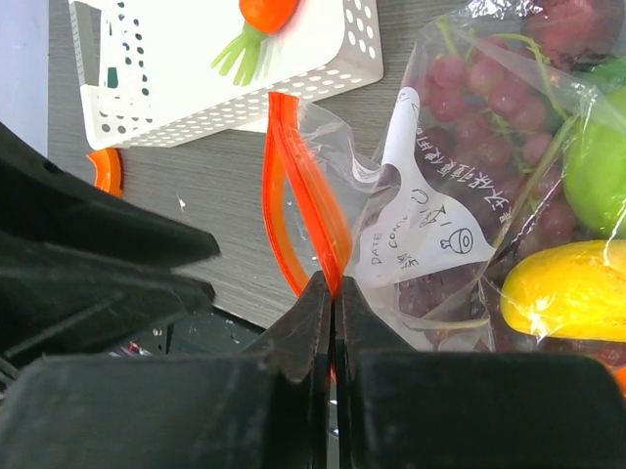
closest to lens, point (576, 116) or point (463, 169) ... Point (576, 116)
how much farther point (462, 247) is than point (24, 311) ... 53 millimetres
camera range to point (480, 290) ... 234 millimetres
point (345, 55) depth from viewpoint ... 262 millimetres
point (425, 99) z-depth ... 247 millimetres
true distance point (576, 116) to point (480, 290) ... 104 millimetres
